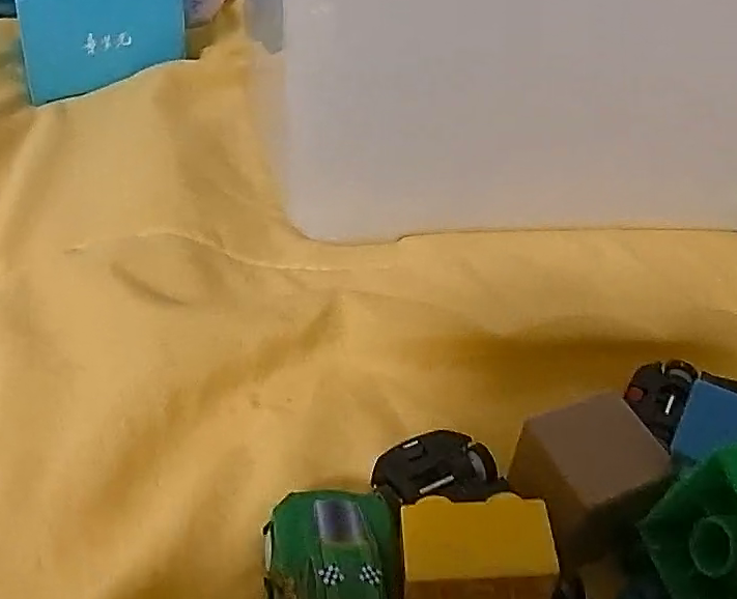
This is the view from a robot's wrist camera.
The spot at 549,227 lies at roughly 300 mm from the camera.
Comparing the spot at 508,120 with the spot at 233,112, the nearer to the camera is the spot at 508,120.
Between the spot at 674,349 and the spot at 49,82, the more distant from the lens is the spot at 49,82.
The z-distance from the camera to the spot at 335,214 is 274 mm.
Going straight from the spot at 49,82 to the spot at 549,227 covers 250 mm.
